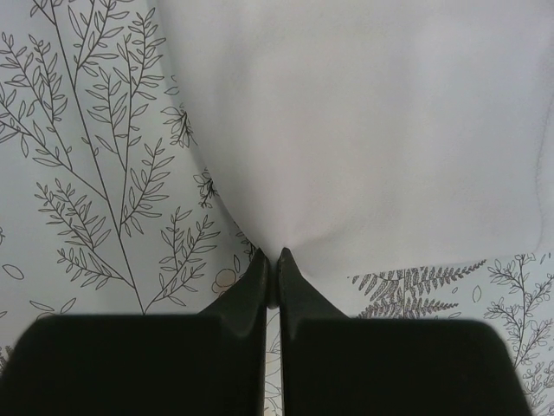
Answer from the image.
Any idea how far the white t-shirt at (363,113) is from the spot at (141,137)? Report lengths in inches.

Best guess: 3.5 inches.

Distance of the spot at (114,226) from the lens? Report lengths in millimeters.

It's 137 millimeters away.

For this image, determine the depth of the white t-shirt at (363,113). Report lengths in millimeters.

Roughly 142 millimeters from the viewpoint.

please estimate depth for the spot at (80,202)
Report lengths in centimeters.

I'd estimate 13.2 centimeters.

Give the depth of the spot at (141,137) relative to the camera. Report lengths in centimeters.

Roughly 12.9 centimeters from the viewpoint.

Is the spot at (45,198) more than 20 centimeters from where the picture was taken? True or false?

false

